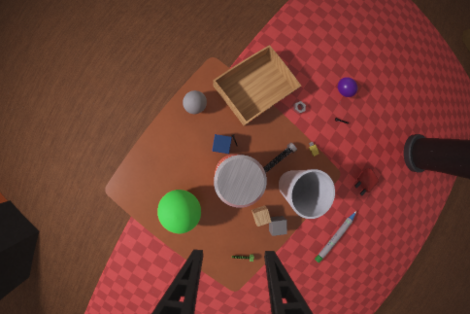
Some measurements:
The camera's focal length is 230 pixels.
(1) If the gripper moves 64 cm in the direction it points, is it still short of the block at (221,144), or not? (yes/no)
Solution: No.
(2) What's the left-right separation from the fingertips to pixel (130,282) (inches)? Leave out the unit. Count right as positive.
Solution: -8.7
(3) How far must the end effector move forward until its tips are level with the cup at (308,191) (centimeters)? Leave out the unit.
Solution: 26.0
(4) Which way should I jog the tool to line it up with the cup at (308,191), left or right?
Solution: right
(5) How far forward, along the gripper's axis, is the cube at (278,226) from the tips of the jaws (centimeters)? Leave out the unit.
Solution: 23.8
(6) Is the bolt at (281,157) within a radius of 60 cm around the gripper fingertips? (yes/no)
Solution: Yes.
